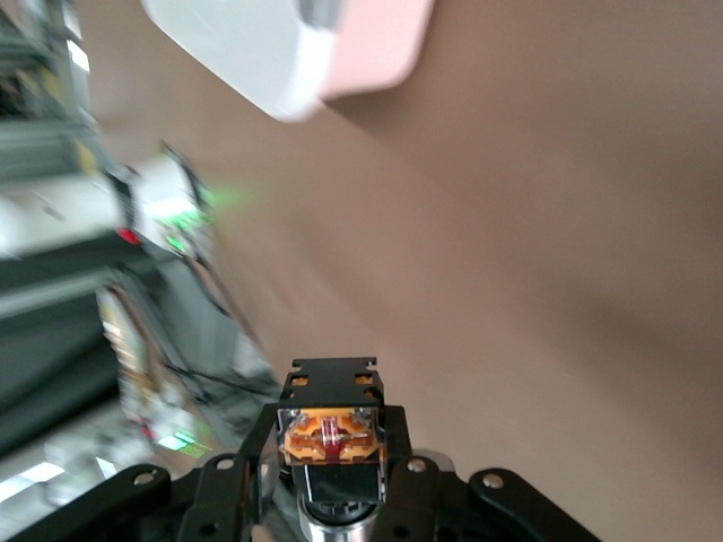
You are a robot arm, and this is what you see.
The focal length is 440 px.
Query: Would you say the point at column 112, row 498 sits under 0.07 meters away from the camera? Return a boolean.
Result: false
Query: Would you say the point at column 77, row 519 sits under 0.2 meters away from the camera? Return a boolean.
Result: true
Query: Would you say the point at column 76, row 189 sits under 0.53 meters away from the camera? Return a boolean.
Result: false
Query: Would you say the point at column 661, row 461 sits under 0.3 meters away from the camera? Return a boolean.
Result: false
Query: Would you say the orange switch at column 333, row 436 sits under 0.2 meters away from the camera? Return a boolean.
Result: true
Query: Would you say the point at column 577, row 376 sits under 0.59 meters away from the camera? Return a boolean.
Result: true
